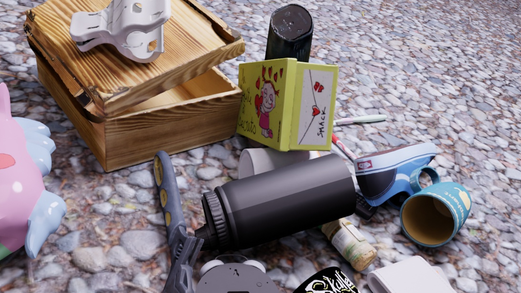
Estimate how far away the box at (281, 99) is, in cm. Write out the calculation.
Edges: (240, 104), (335, 104)
Real span across the line of sight ~ 14.1 cm
Span in pixels = 335 - 240 = 95 px
Focal length ~ 440 px
Distance from the camera = focal length * real span / span in pixels = 440 * 14.1 / 95 = 65.3 cm
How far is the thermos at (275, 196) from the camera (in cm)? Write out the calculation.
Edges: (194, 232), (355, 188)
Real span across the line of sight ~ 21.0 cm
Span in pixels = sqrt((355 - 194)**2 + (232 - 188)**2) = 167 px
Distance from the camera = focal length * real span / span in pixels = 440 * 21.0 / 167 = 55.3 cm
